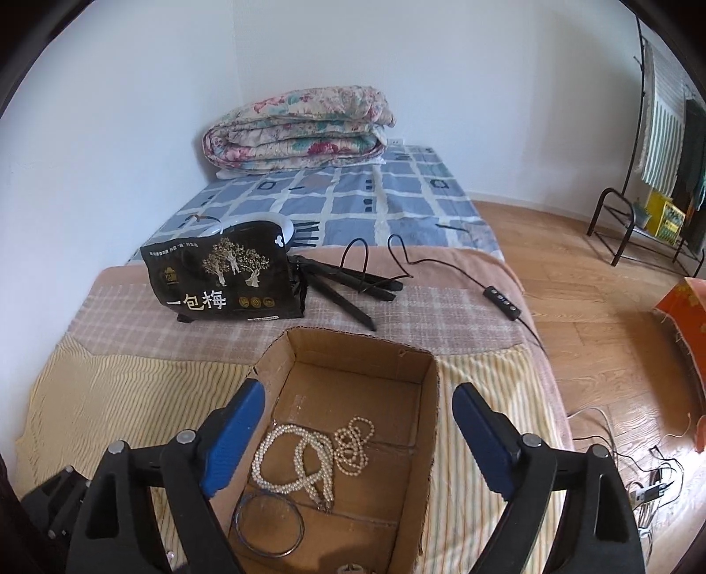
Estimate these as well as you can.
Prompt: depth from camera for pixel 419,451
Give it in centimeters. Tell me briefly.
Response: Seen from the camera, pixel 419,451 lies at a depth of 22.2 cm.

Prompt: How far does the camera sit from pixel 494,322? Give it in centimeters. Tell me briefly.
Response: In this image, the depth of pixel 494,322 is roughly 35.7 cm.

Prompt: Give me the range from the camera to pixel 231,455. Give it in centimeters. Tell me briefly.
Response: Pixel 231,455 appears at a camera distance of 7.5 cm.

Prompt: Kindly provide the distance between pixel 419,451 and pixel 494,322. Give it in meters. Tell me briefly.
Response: Measured in 3D, the distance from pixel 419,451 to pixel 494,322 is 0.225 m.

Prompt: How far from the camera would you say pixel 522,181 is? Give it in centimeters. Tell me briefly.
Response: Pixel 522,181 has a depth from the camera of 128.5 cm.

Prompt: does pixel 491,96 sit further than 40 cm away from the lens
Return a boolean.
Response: true

